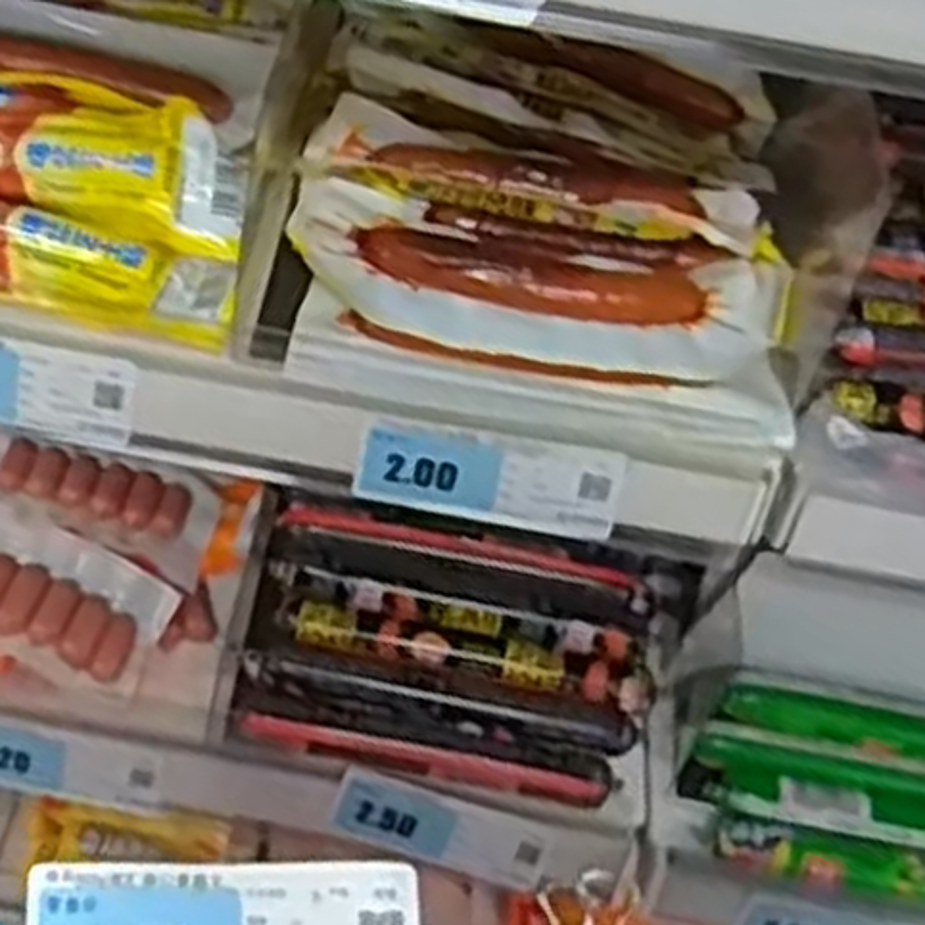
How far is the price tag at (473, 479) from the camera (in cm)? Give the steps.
Endpoints: (356, 458), (618, 501)
Physical span ≈ 10.2 cm
Apparent span = √((618 - 356)² + (501 - 458)²) = 266 px
Focal length ≈ 1430 px
Depth = focal length × physical span / apparent span = 1430 × 10.2 / 266 = 54.8 cm
